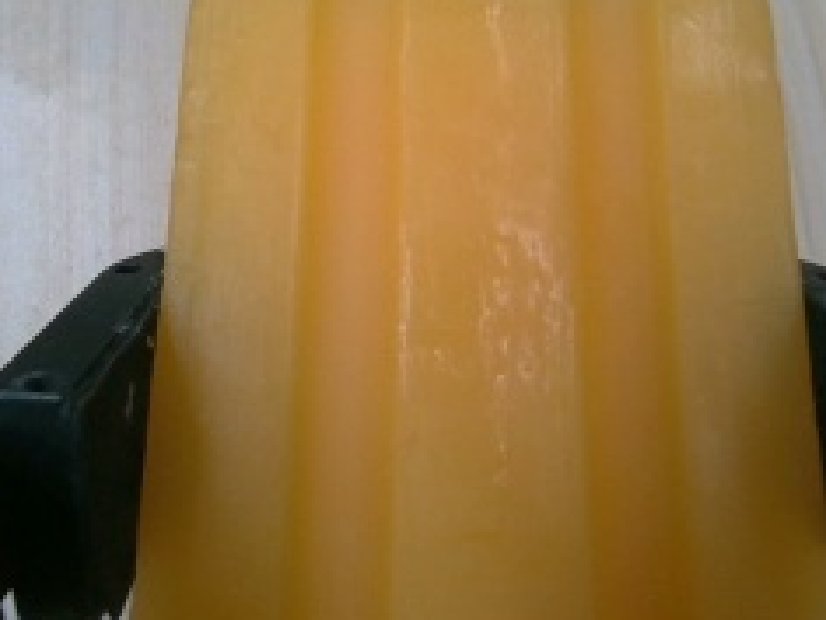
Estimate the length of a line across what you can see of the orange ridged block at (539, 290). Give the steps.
Actual span ≈ 6.5 cm
Edges: (166, 290), (799, 290)
Apparent span = 799 − 166 = 633 px
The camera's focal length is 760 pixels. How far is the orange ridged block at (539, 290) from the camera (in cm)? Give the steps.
Depth = focal length × actual span ÷ apparent span = 760 × 6.5 ÷ 633 = 7.8 cm
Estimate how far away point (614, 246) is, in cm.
7.8
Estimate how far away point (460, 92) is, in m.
0.08
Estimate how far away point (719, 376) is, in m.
0.07
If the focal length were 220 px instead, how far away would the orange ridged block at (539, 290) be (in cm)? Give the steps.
Depth = focal length × actual span ÷ apparent span = 220 × 6.5 ÷ 633 = 2.3 cm
